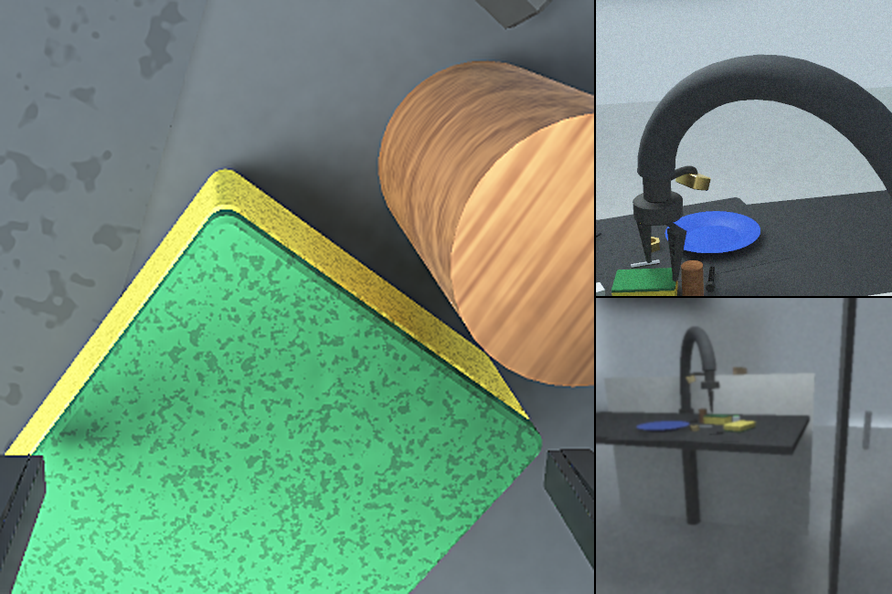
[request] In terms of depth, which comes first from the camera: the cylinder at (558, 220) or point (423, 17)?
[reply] the cylinder at (558, 220)
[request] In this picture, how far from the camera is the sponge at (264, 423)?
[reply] 6.2 inches
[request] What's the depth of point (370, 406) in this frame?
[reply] 6.2 inches
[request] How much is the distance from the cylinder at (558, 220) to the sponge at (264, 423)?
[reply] 2.3 inches
